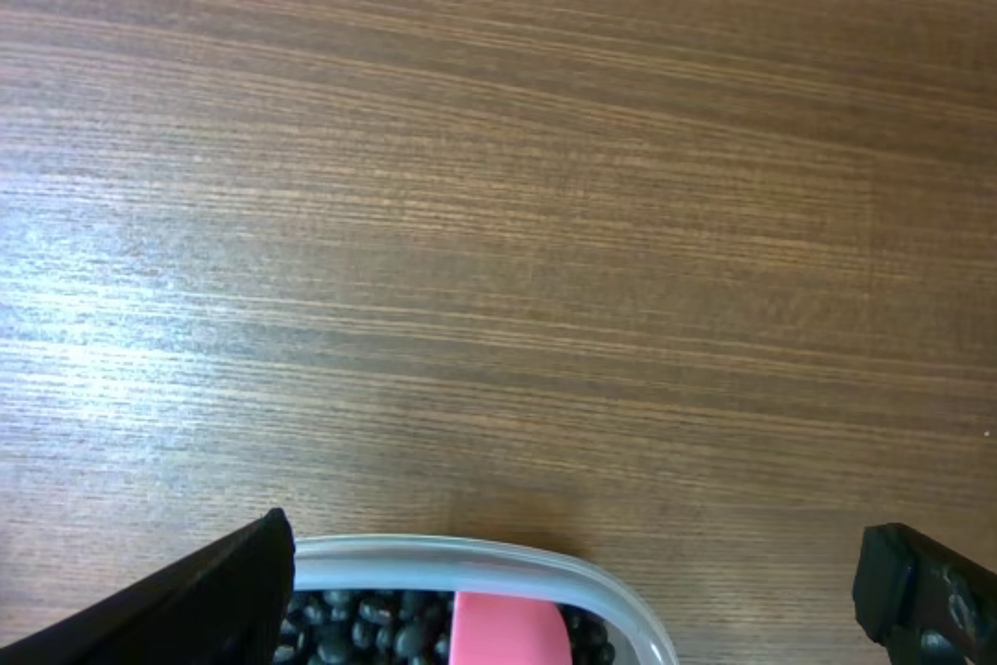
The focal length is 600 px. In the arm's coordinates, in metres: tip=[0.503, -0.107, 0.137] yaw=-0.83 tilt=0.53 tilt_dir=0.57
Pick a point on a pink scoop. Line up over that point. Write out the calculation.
Pink scoop: at (506, 628)
Where the gripper would land: (550, 450)
Error right in the image ~ -0.014 m
Error up in the image ~ -0.044 m
Image right, in the arm's axes = (cos(yaw), sin(yaw)) = (cos(-0.83), sin(-0.83)) = (0.675, -0.738)
Image up, in the arm's axes = (-sin(yaw), cos(yaw)) = (0.738, 0.675)
Move = error right * image right + error up * image up = -0.014 * (0.675, -0.738) + (-0.044) * (0.738, 0.675) = (-0.042, -0.019) m
Target = tip + move = (0.503, -0.107) + (-0.042, -0.019) = (0.461, -0.126) m
Distance to move = sqrt((-0.042)**2 + (-0.019)**2) = 0.046 m
Lined up before moving (within 0.02 m)? 0.046 >= 0.02, so no
